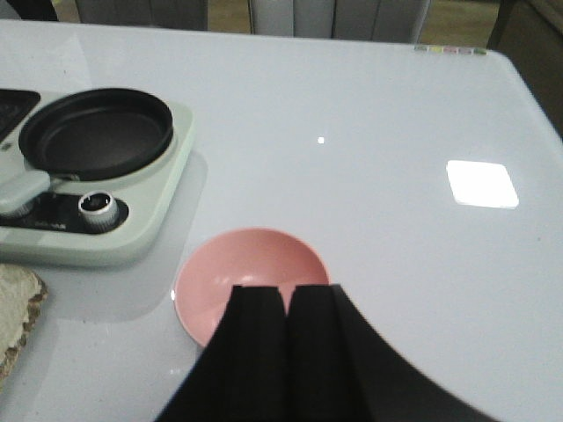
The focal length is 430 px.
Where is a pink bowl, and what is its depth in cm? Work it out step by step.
Position in the image: (244, 257)
Endpoints: (175, 306), (310, 248)
Size in pixels = √((310 − 175)² + (306 − 248)²) = 147 px
True size ≈ 13.2 cm
Distance = focal length × true size / size in pixels = 430 × 13.2 / 147 = 38.6 cm
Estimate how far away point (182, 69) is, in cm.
73.6
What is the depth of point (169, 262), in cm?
45.8
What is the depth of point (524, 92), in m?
0.723
